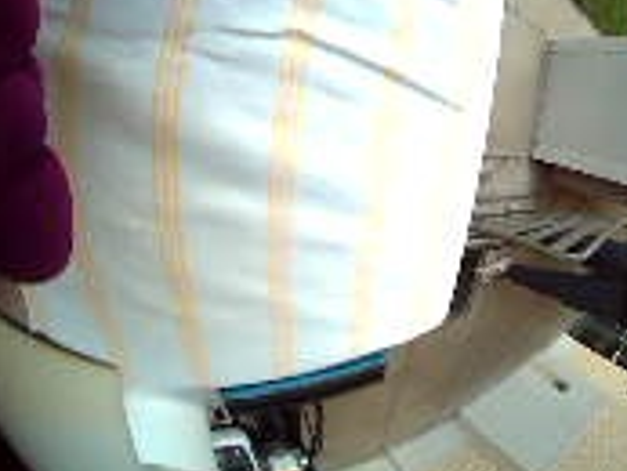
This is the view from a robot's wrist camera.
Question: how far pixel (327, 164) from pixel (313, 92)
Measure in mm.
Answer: 44 millimetres

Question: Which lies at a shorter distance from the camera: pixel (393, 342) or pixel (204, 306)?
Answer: Pixel (204, 306)

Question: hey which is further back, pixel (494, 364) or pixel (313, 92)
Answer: Pixel (494, 364)

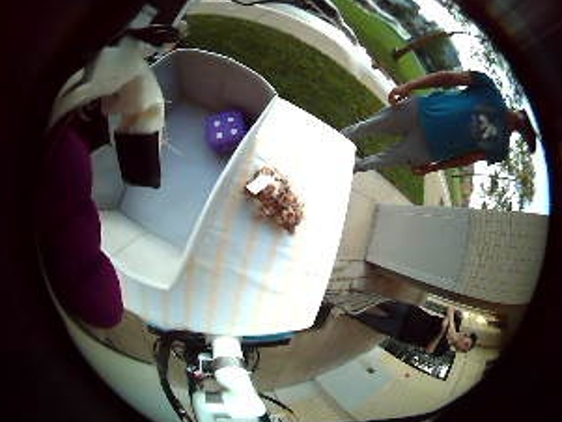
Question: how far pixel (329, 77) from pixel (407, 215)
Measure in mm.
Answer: 1936 millimetres

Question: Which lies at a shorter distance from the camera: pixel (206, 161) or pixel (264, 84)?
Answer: Pixel (264, 84)

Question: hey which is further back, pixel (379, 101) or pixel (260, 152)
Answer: Pixel (379, 101)

